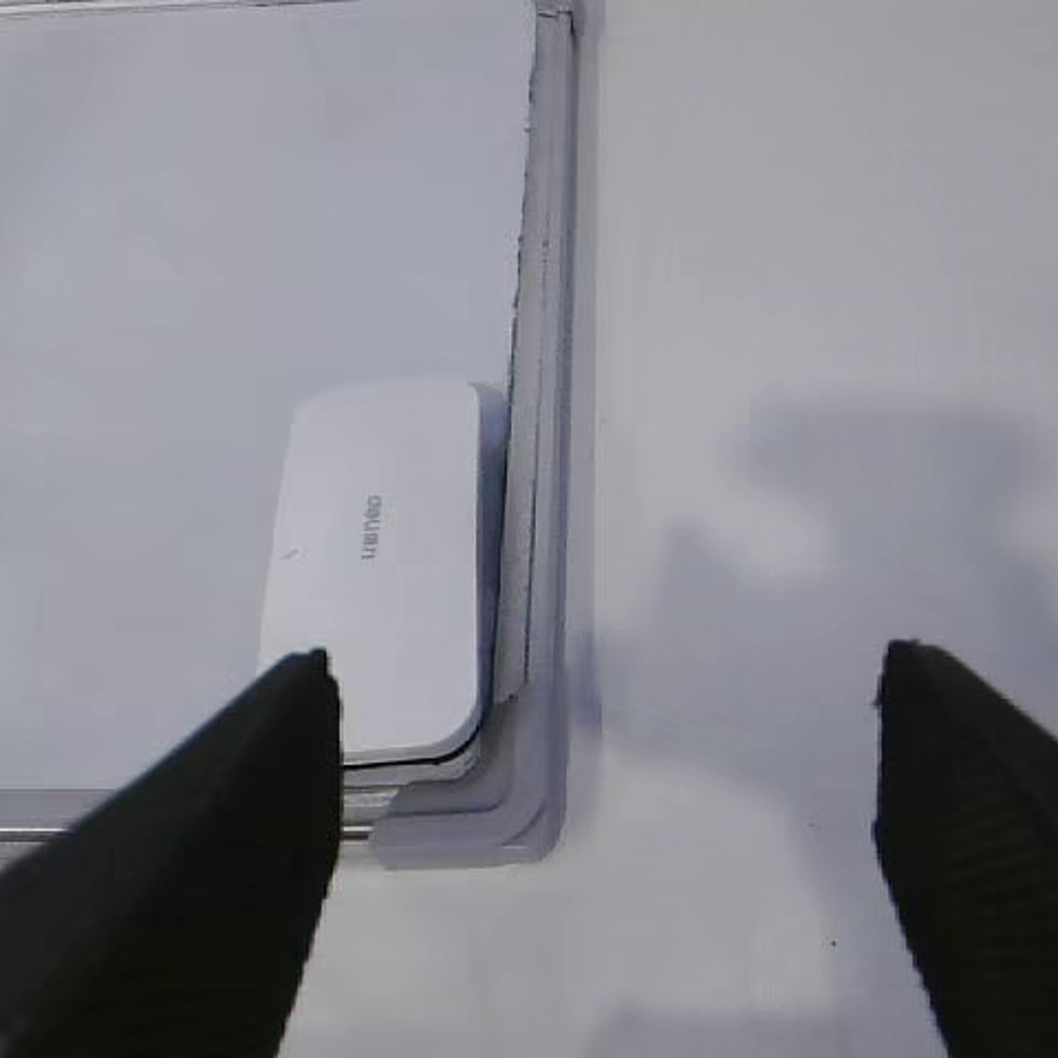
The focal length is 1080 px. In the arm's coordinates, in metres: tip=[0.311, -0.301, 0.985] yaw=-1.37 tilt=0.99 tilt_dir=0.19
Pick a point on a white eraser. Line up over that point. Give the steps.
White eraser: at (375, 583)
Going straight down, the gripper lands at: (575, 985)
Offset right in the image: about -0.060 m
Offset up in the image: about 0.105 m
Image right, in the arm's axes = (cos(yaw), sin(yaw)) = (cos(-1.37), sin(-1.37)) = (0.199, -0.980)
Image up, in the arm's axes = (-sin(yaw), cos(yaw)) = (0.980, 0.199)
Move = offset right * image right + offset up * image up = -0.060 * (0.199, -0.980) + 0.105 * (0.980, 0.199) = (0.091, 0.080) m
Target = tip + move = (0.311, -0.301) + (0.091, 0.080) = (0.402, -0.221) m
Distance to move = sqrt(0.091^2 + 0.080^2) = 0.121 m
Lined up before the move (within 0.02 m)? 0.121 >= 0.02, so no
